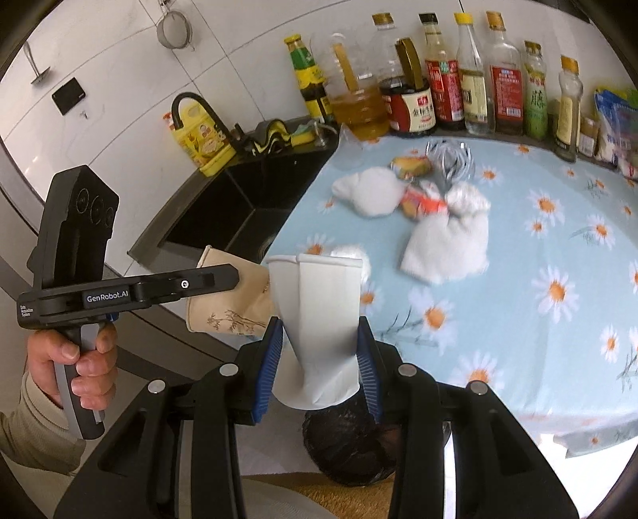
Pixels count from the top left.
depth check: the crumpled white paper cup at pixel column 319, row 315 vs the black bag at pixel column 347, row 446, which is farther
black bag
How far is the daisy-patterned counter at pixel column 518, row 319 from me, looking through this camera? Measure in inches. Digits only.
6.7
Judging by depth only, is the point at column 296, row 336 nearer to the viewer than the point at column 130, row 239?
Yep
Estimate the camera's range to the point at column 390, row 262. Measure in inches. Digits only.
10.6
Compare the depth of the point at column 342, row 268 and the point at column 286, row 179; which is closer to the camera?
point at column 342, row 268
